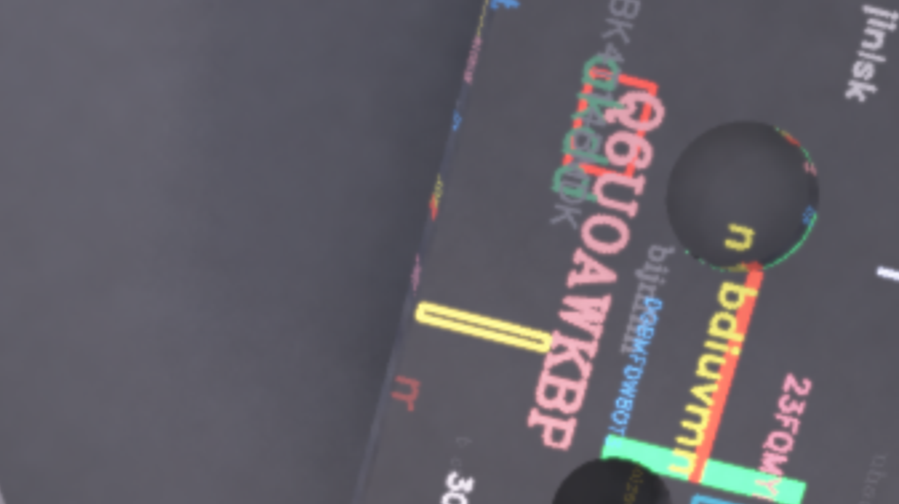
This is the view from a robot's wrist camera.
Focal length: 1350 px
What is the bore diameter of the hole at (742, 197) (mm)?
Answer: 14 millimeters
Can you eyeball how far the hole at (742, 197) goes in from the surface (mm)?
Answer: 3 millimeters
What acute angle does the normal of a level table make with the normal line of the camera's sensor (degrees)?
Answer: 11°
